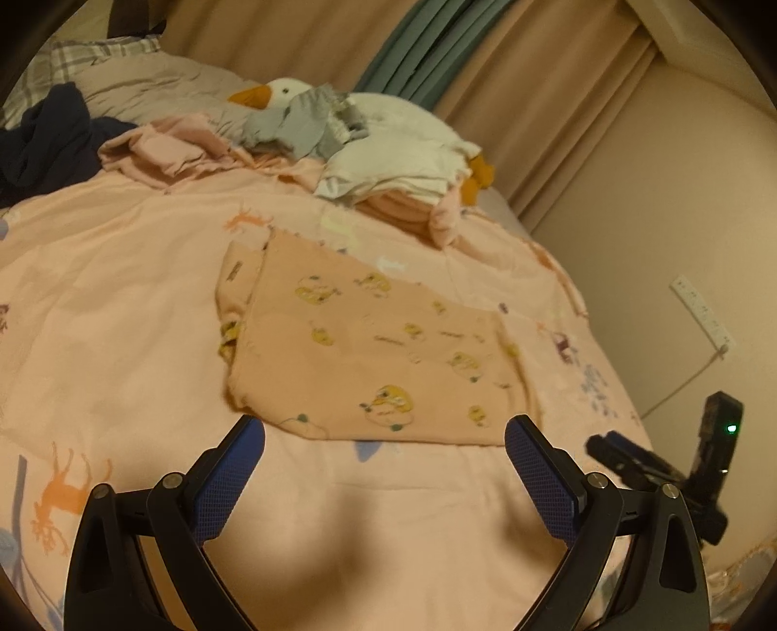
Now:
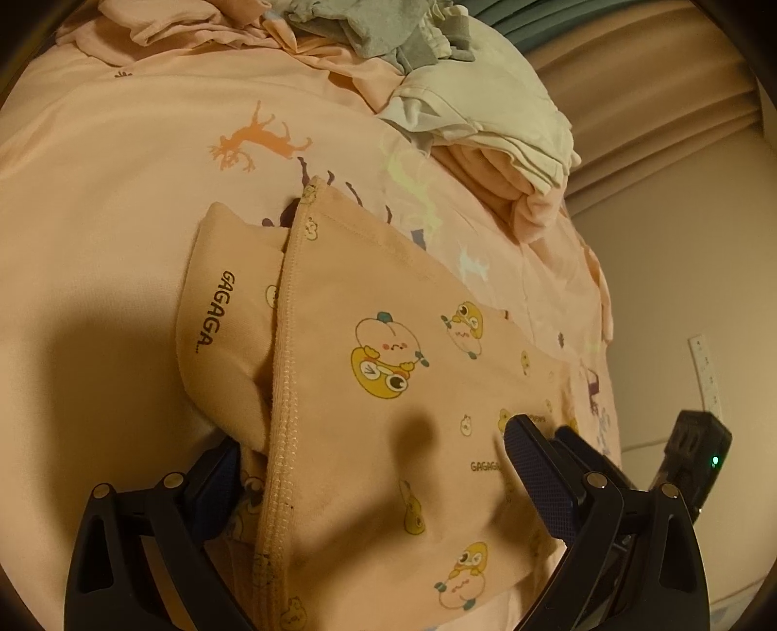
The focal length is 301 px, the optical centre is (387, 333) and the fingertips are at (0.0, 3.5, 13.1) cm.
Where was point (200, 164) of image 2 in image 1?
[219, 233]
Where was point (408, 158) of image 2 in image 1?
[334, 214]
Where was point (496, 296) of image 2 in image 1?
[412, 277]
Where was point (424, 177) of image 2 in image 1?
[348, 222]
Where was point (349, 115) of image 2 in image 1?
[292, 198]
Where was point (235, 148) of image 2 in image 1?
[235, 225]
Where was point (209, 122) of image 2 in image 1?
[218, 214]
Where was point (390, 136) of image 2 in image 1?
[319, 204]
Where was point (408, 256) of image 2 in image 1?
[328, 255]
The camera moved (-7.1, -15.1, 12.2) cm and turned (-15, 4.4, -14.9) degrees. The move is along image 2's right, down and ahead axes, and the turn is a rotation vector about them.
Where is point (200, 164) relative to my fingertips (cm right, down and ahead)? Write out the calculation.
Match in image 1: (219, 233)
Lens distortion: too large to triangulate
Depth ≈ 11.9 cm
Right of the camera ≈ -10.0 cm
Down from the camera ≈ -9.1 cm
Offset = (right, down, depth) - fingertips = (-10.0, -9.1, 11.9) - (0.0, 3.5, 13.1) = (-10.0, -12.6, -1.2) cm
Between the fingers? no
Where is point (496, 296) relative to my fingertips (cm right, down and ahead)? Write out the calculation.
Match in image 1: (412, 277)
Lens distortion: small
Corrected for the turn = (412, 277) rotated by (15, -4.4, 14.9) degrees = (416, 197)
Disparity in y = 197 - 296 = -99 px
Pixels from centre = 197 - 333 = -136 px
Depth = (focal length * move down - pixels from centre * move ahead) / disparity = (301 * (-15.1) - (-136) * 12.2) / (-99) = (-4545.1 - (-1659.2)) / (-99) = -2885.9 / (-99) = 29.2 cm
Right of the camera ≈ 11.1 cm
Down from the camera ≈ -3.8 cm
Offset = (right, down, depth) - fingertips = (11.1, -3.8, 29.2) - (0.0, 3.5, 13.1) = (11.1, -7.3, 16.1) cm
Between the fingers? no
